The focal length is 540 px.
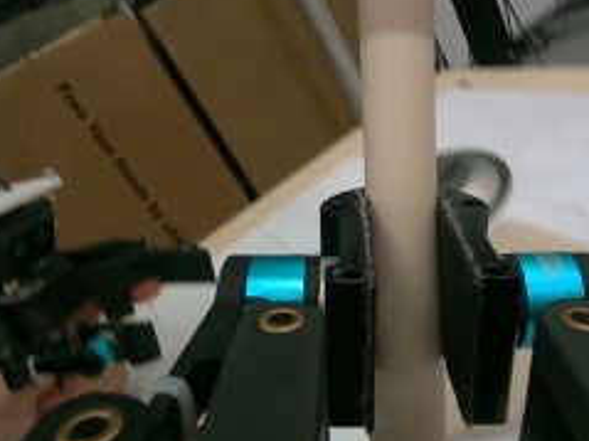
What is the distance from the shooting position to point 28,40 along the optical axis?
2.42m

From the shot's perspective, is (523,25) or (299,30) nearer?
(299,30)

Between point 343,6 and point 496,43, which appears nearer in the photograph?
point 496,43

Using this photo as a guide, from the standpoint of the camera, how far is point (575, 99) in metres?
0.41

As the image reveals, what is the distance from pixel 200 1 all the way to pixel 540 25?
1.49 meters

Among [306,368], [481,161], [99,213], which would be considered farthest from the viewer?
[99,213]

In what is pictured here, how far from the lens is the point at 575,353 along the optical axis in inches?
2.28

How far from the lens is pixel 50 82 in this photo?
5.638 ft

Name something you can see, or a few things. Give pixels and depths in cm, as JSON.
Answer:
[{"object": "beige solid spatula", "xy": [402, 156], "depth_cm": 9.4}]

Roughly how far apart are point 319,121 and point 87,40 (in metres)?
0.82

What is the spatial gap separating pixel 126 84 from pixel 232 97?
34.6cm

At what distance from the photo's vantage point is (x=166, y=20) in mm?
1778

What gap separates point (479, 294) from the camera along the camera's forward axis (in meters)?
0.07

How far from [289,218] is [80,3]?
7.605ft

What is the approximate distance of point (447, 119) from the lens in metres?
0.52

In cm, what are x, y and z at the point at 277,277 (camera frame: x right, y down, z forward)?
(-0.2, 0.9, 8.5)

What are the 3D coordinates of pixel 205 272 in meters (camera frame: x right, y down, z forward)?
(-0.056, 0.033, 0.355)

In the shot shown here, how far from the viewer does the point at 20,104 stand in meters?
1.71
